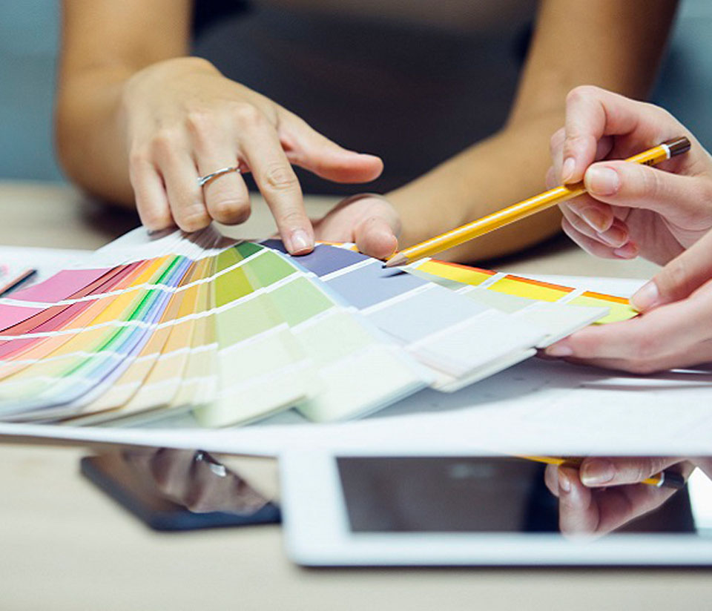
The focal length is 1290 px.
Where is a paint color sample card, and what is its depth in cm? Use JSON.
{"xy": [423, 316], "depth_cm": 50.3}
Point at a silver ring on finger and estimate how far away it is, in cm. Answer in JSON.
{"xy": [216, 174], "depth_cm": 63.9}
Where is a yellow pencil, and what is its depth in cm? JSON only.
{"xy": [524, 207], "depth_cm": 56.6}
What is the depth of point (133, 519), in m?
0.422
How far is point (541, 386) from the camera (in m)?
0.504
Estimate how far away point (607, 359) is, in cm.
51.1
